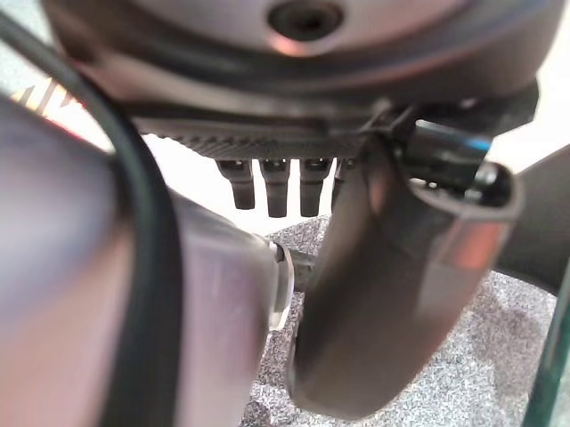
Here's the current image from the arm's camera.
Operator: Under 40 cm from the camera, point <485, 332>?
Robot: No
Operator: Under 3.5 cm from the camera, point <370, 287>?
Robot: No
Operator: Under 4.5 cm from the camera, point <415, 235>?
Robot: No
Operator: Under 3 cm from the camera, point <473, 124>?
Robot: No
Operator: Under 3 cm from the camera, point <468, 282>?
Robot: No
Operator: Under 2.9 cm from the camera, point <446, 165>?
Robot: No
